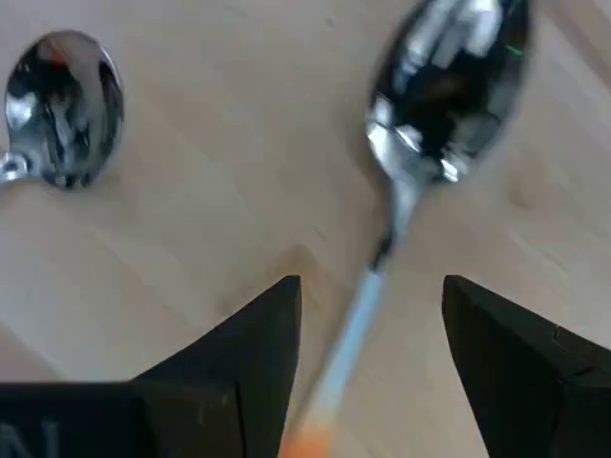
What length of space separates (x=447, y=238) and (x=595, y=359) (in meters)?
0.056

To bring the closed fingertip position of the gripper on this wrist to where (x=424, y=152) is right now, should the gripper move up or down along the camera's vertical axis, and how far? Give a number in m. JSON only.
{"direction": "up", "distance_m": 0.036}

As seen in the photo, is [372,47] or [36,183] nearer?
[372,47]

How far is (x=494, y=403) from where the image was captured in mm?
80

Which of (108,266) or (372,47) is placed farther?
(108,266)

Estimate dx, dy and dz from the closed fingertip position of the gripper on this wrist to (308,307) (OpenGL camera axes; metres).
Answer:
(-0.019, -0.006, -0.017)

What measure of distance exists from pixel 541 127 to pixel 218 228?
0.309 ft

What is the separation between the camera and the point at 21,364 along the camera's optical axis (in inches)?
5.78

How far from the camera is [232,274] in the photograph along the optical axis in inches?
5.00

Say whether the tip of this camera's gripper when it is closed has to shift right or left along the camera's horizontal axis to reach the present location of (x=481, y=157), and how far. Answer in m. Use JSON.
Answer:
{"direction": "right", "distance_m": 0.026}

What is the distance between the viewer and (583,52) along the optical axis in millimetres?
98

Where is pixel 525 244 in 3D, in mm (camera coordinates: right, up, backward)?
(62, -4, -111)

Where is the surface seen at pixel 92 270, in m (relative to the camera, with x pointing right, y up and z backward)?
(-0.066, -0.013, -0.135)

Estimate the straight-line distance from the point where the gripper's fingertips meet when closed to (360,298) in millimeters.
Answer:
14

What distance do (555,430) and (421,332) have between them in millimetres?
60

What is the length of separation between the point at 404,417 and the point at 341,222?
66mm

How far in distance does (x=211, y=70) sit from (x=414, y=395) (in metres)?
0.112

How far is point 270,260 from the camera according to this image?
12.4cm

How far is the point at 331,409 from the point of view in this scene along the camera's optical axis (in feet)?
0.430

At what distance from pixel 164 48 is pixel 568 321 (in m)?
0.137

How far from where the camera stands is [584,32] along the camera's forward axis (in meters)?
0.097

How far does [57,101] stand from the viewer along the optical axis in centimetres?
11.2

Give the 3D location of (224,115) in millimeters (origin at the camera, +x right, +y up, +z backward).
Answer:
(-22, 32, -117)

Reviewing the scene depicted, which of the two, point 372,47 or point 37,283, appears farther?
point 37,283

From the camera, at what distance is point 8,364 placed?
0.484ft
